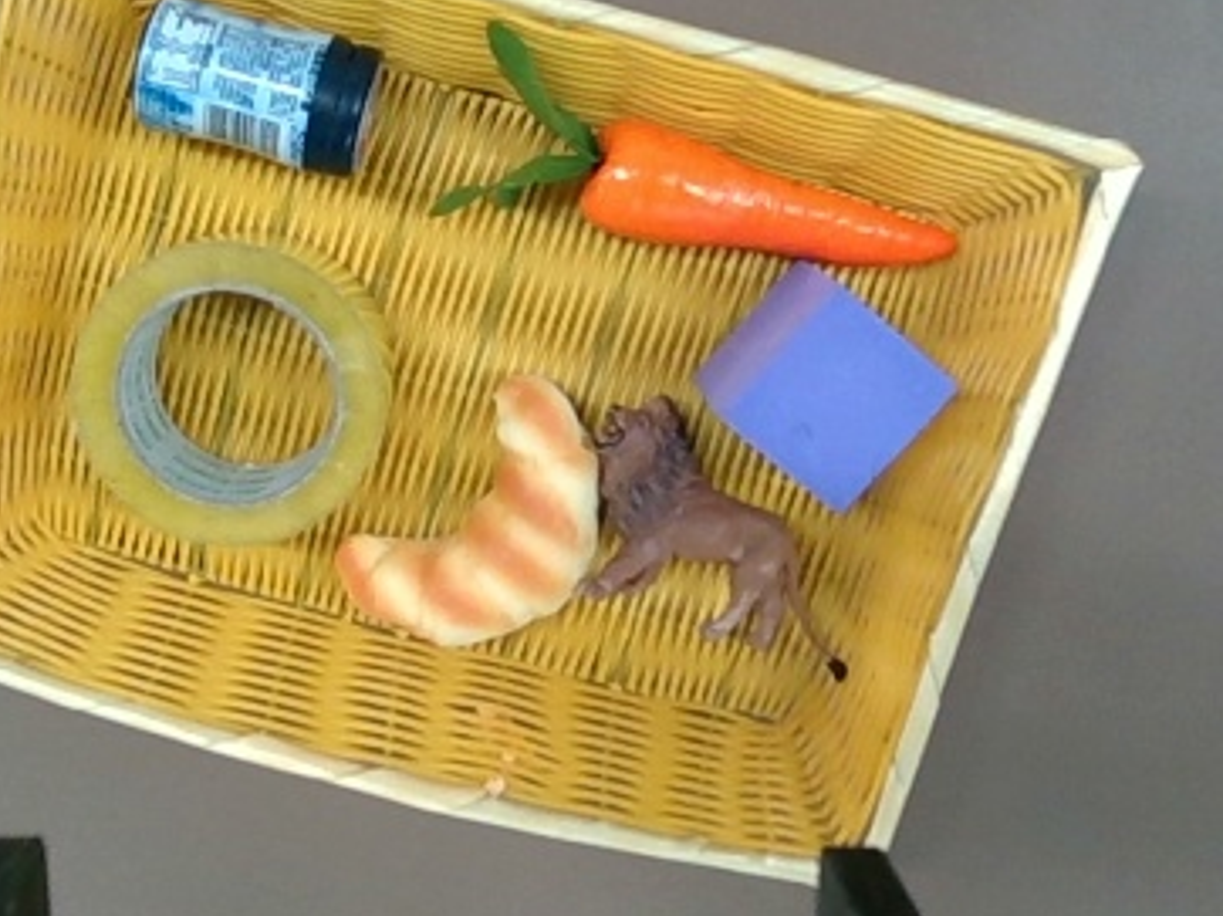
Can you tell how far the tape is from the camera? Tell me briefly.
Depth: 47.7 cm.
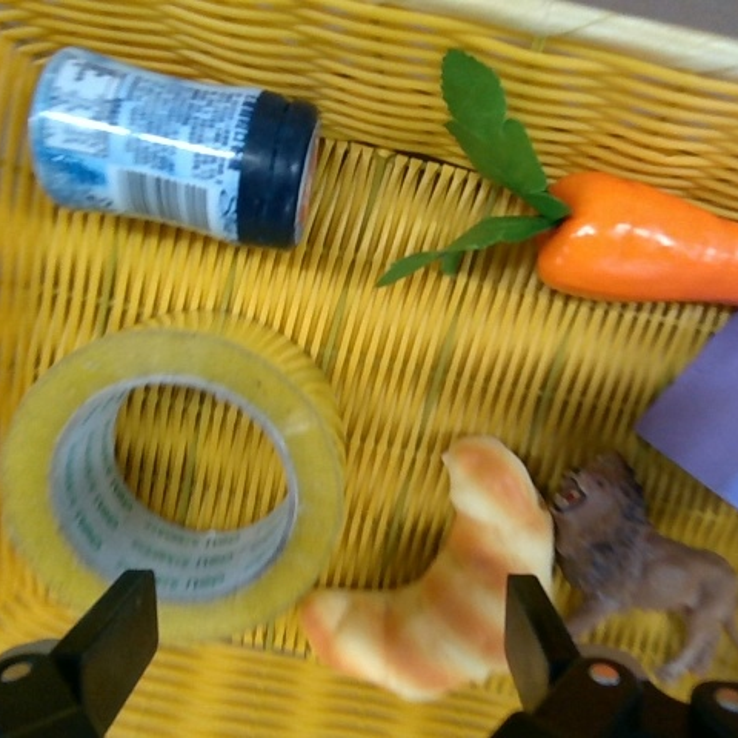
Can you tell how far the striped croissant-shaped toy is from the camera? Tell me briefly.
Depth: 22.7 cm.
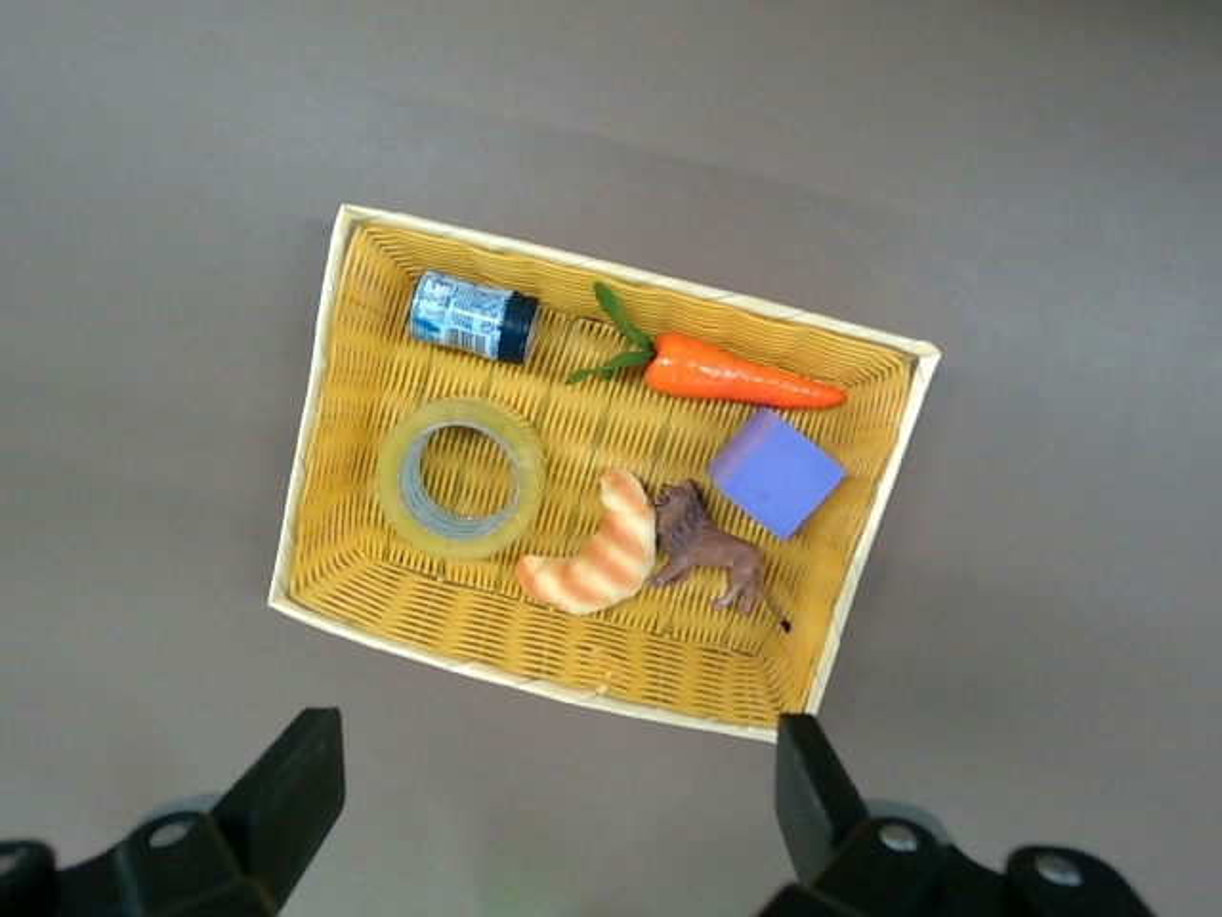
Can you tell how far the striped croissant-shaped toy is from the camera? Tell me briefly.
Depth: 52.6 cm.
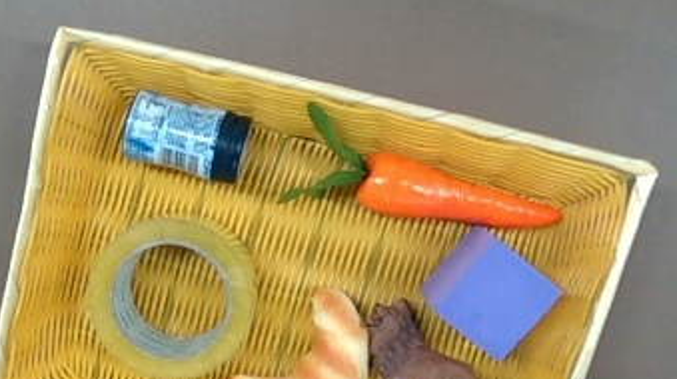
Can you tell how far the tape is from the camera? Tell me briefly.
Depth: 52.9 cm.
